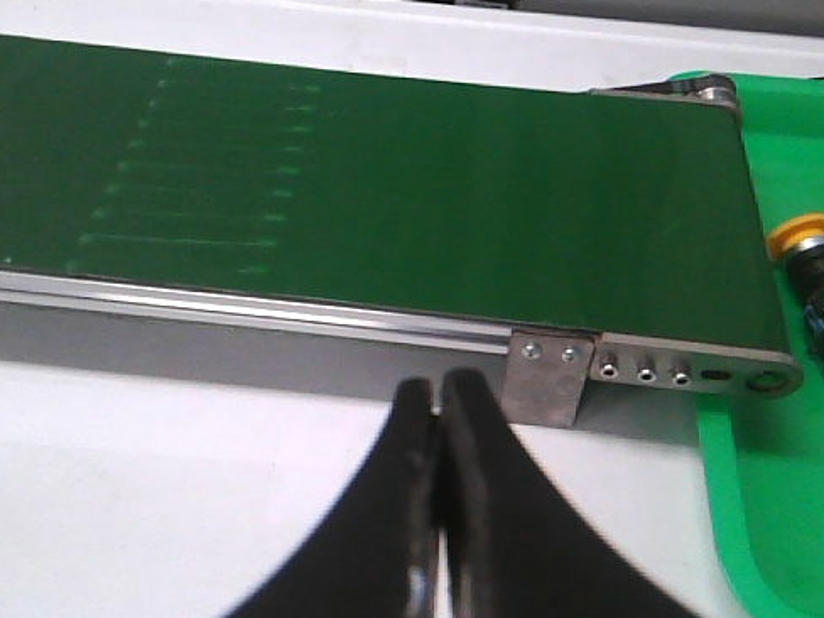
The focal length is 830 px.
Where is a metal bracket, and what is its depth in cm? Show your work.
Pixel: (549, 362)
Endpoints: (507, 374), (584, 382)
Apparent size = √((584 − 507)² + (382 − 374)²) = 77 px
Real size ≈ 3.2 cm
Depth = focal length × real size / apparent size = 830 × 3.2 / 77 = 34.5 cm
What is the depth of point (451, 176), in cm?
38.2
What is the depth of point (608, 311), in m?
0.334
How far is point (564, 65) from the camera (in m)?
0.557
